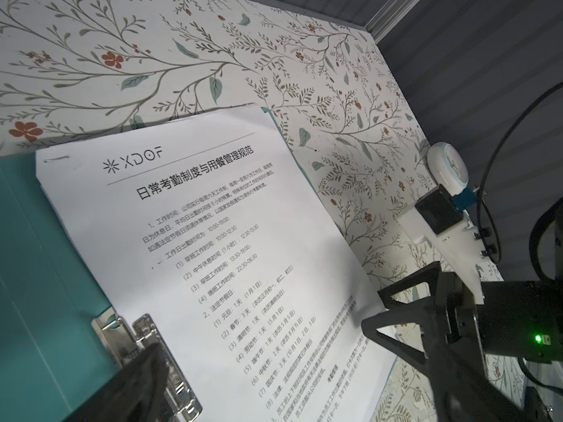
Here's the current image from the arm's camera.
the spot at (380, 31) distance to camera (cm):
65.5
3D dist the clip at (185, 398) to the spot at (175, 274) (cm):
7.4
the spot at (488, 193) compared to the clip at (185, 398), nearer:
clip at (185, 398)
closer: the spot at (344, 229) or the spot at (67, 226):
spot at (67, 226)
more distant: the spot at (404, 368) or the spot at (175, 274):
spot at (404, 368)
